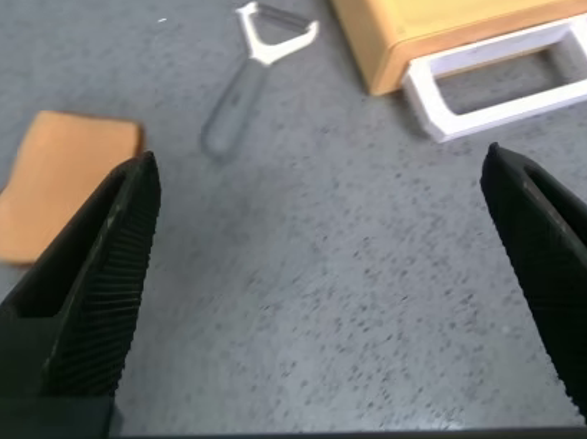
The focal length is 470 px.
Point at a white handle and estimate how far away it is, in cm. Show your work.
Location: (569, 33)
Edges: (497, 37), (520, 118)
Span in pixels = √((520 − 497)² + (118 − 37)²) = 84 px
Actual span ≈ 6.1 cm
Distance = focal length × actual span ÷ span in pixels = 470 × 6.1 ÷ 84 = 34.1 cm
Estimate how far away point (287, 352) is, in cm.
31.3
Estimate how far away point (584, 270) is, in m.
0.081
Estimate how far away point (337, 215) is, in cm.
34.3
